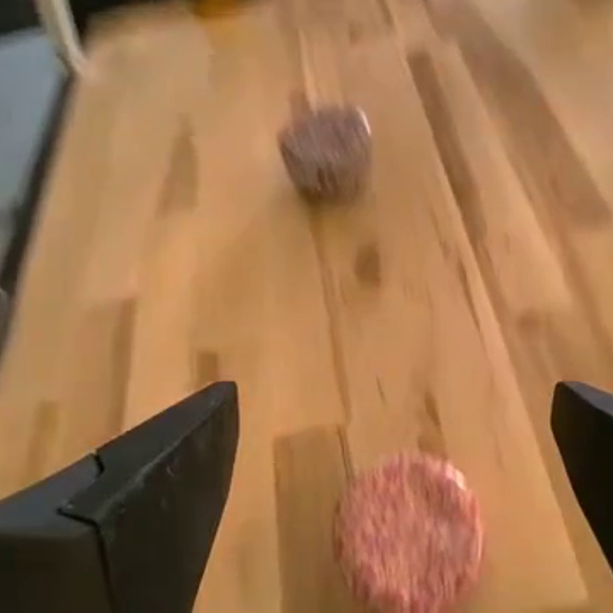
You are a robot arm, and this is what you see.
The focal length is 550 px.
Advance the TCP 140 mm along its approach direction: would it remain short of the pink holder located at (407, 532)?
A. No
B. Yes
A
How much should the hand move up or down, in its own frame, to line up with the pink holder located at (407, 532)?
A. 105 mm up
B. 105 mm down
B
